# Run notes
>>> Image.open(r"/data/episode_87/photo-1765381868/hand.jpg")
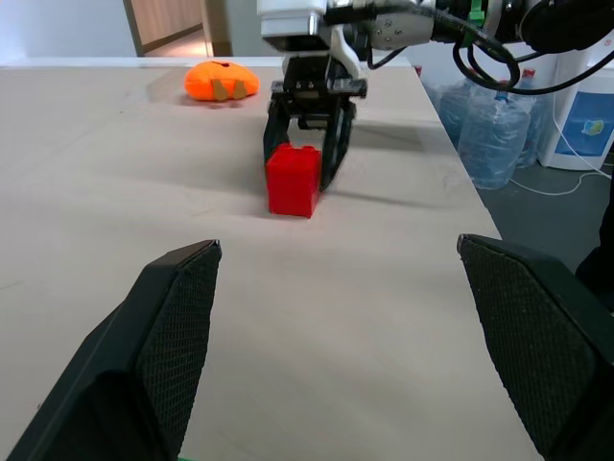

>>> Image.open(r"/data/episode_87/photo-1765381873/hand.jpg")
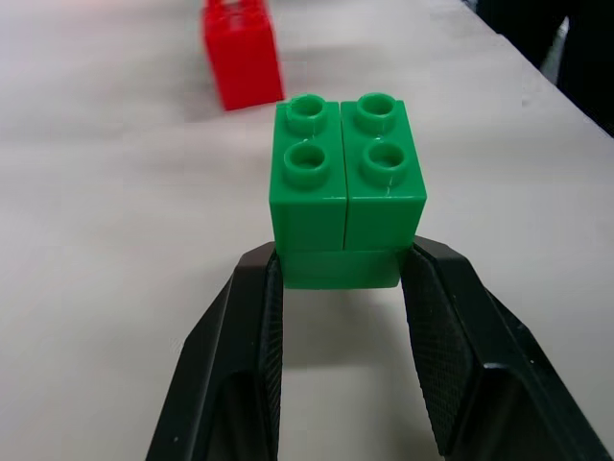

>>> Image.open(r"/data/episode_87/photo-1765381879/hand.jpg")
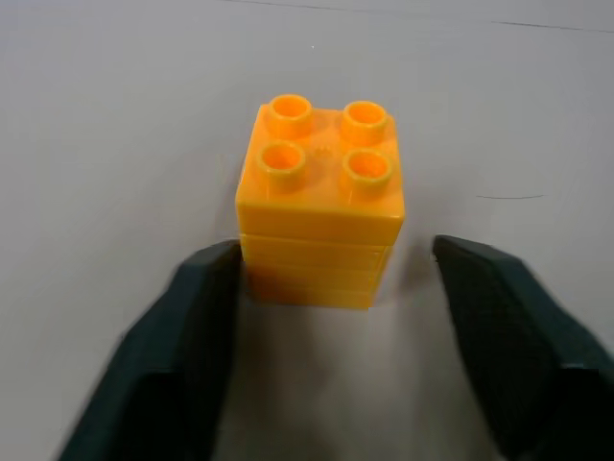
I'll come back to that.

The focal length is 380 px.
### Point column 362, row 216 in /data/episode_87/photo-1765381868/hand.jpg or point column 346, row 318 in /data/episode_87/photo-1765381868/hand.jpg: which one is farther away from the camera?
point column 362, row 216 in /data/episode_87/photo-1765381868/hand.jpg

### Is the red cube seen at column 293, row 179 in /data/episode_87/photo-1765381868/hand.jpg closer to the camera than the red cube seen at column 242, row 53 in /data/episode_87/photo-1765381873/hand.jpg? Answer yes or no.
no

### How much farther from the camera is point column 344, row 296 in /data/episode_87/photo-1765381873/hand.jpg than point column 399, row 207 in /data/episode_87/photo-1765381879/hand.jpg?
0.026 meters

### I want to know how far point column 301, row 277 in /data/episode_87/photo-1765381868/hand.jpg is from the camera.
about 0.215 meters

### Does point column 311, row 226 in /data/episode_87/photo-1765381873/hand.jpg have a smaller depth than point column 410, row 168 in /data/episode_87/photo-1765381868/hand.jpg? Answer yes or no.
yes

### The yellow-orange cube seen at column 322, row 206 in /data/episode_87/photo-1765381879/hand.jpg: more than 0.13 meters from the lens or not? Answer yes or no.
no

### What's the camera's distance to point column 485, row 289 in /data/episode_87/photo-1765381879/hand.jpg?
about 0.075 meters

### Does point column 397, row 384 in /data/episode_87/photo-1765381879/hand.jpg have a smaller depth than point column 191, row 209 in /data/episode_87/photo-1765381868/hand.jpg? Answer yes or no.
yes

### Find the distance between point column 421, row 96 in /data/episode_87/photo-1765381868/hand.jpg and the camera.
about 0.511 meters

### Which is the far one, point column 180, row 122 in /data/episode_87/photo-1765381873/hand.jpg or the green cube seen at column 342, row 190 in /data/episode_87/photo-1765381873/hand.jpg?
point column 180, row 122 in /data/episode_87/photo-1765381873/hand.jpg

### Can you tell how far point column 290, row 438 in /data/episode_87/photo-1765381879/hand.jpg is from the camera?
about 0.080 meters

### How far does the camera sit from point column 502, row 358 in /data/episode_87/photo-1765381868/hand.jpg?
about 0.081 meters

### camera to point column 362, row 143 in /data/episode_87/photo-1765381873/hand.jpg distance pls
about 0.087 meters

